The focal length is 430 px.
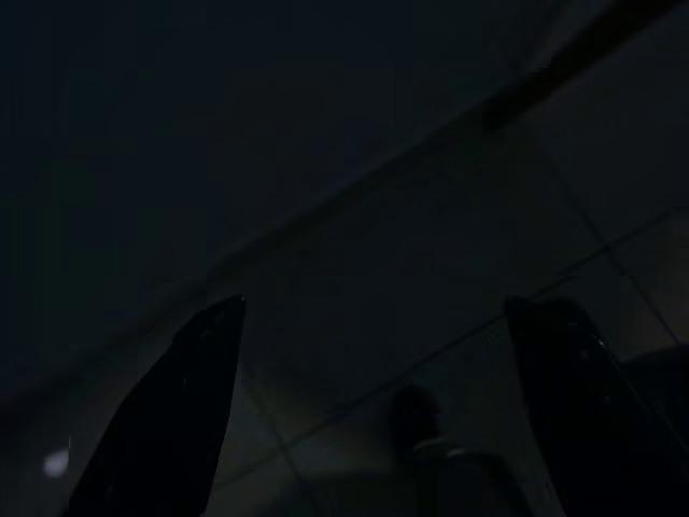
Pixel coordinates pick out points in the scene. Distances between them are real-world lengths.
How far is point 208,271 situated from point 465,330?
15.07 inches

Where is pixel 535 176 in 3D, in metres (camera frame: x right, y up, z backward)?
(0.281, 0.124, -0.629)

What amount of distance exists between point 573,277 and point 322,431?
0.427m

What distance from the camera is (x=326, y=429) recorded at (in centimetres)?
62.4

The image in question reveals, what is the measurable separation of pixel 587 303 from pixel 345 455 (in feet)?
1.354

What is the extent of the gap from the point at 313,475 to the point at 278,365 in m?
0.166

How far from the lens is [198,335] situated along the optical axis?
8.6cm

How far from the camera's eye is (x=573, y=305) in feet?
2.021

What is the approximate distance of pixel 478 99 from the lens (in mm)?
573

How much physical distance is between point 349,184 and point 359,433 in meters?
0.359

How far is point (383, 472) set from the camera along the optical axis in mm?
615

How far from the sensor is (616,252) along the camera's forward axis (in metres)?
0.619

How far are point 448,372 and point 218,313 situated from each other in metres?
0.574

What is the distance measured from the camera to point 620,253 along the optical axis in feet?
2.032

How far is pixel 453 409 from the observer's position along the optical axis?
61.7cm

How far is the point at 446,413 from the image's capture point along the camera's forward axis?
24.28 inches

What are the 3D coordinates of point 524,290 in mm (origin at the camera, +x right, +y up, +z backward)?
(262, -43, -622)

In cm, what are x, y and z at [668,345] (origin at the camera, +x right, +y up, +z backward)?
(46.3, -12.1, -60.8)
